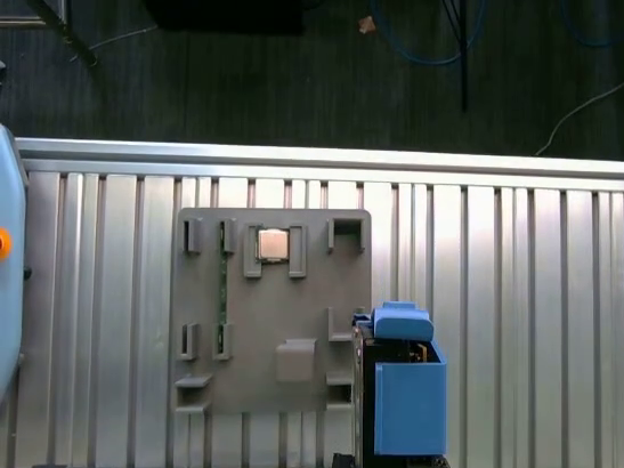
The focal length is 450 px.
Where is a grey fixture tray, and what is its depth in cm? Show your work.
Position in the image: (269, 282)
Edges: (270, 209), (270, 410)
Span in the image = 410 - 209 = 201 px
True span ≈ 21.3 cm
Depth = focal length * true span / span in the image = 450 * 21.3 / 201 = 47.7 cm
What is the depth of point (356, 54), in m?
1.334
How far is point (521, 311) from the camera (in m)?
0.512
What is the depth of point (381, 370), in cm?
12.4
